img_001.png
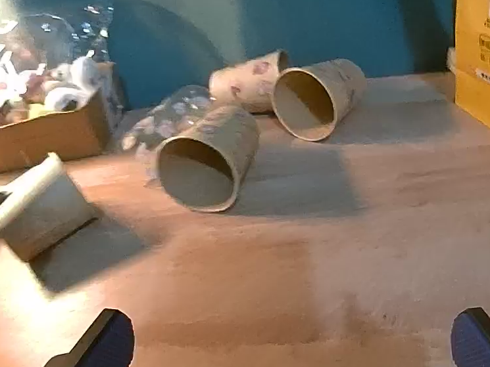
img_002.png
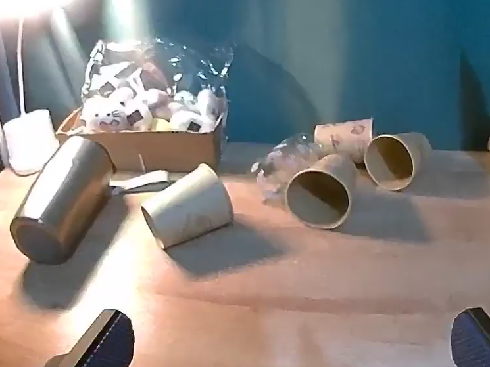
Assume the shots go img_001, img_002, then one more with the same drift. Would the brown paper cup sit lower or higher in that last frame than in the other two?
lower
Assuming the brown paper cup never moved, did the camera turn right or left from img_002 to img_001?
left
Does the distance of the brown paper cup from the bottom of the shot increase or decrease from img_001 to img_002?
decrease
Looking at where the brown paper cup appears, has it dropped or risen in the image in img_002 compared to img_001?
dropped
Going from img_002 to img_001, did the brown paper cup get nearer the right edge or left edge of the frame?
right edge
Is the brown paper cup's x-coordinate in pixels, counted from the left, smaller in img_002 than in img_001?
yes
